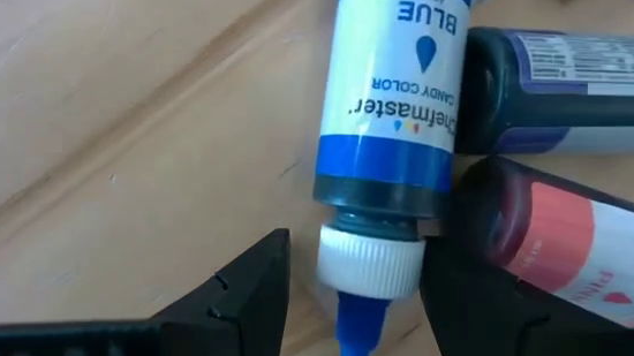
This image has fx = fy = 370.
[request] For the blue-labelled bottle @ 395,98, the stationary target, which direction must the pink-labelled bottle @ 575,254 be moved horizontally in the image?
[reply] Left
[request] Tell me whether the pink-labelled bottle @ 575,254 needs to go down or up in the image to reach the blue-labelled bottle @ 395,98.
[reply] Up
